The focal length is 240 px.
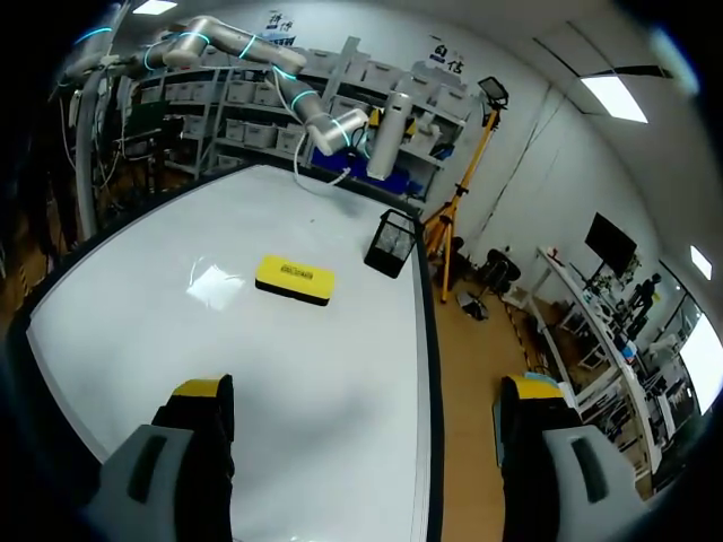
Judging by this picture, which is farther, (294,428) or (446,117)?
(446,117)

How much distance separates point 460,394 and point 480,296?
1.15 m

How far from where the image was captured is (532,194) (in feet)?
7.27

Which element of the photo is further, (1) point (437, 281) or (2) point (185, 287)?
(1) point (437, 281)

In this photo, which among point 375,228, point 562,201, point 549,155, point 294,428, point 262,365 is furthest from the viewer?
point 562,201

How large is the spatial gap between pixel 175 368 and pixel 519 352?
2258 mm

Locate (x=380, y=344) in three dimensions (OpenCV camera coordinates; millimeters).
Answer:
(17, 92, 310)

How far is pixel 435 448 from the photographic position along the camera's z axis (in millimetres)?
207

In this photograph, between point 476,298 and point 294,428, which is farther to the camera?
point 476,298

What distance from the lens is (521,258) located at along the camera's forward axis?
8.762 ft

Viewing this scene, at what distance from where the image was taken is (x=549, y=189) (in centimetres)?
212.4

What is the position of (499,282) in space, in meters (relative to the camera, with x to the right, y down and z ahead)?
(1.052, 0.051, 1.685)

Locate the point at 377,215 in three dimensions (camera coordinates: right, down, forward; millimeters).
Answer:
(31, -181, 686)

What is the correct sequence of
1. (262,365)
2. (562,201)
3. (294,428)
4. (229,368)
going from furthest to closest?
(562,201)
(262,365)
(229,368)
(294,428)

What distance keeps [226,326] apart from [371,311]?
0.21m

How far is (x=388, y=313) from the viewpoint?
14.41 inches

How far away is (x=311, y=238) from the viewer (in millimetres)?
460

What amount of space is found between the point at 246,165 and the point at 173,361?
2.404ft

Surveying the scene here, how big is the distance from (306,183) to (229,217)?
0.36m

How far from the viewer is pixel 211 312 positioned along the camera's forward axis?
247 millimetres

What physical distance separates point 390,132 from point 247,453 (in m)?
0.51

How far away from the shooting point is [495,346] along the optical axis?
169.2cm

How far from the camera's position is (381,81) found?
5.008 feet
